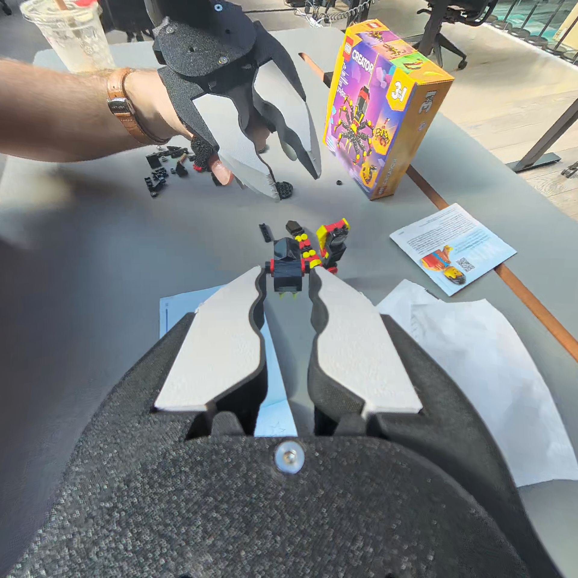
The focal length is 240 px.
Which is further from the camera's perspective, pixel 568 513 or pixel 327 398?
pixel 568 513

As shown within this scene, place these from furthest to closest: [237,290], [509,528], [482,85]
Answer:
[482,85], [237,290], [509,528]

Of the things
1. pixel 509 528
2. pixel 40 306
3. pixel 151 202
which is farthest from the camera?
pixel 151 202

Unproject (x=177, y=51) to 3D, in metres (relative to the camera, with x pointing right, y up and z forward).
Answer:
(-0.081, 0.172, 0.176)

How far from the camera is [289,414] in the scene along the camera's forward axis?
0.667 feet

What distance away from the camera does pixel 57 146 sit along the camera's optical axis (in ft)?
0.875

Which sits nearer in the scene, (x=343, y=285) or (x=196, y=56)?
(x=343, y=285)

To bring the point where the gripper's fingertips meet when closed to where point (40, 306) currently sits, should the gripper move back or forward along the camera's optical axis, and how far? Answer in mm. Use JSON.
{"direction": "forward", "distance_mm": 114}

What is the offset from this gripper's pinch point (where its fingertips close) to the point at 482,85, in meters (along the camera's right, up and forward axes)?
(1.750, 1.838, 2.054)

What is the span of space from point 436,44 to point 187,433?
332.5 centimetres

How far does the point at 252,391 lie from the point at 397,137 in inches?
12.62

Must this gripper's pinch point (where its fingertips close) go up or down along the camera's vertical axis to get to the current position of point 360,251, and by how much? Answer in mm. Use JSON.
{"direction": "up", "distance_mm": 38}

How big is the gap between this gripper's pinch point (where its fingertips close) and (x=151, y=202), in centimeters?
29.5

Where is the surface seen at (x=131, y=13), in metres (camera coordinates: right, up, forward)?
(-0.987, 1.722, 1.516)

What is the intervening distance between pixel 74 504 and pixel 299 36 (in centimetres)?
94.9

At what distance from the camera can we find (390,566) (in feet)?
0.122

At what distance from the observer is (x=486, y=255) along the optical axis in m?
0.311

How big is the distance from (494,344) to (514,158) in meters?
2.195

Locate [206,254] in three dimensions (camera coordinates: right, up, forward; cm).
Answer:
(-10.1, 4.2, 29.9)

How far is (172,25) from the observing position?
0.581ft

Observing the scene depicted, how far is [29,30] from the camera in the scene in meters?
2.366

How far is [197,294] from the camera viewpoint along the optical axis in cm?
26.6

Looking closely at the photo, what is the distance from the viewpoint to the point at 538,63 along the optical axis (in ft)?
8.225

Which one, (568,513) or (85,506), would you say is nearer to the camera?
(85,506)

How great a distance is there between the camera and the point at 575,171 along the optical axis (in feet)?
5.032

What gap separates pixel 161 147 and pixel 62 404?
1.239ft

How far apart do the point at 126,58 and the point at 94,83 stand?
48.8 centimetres
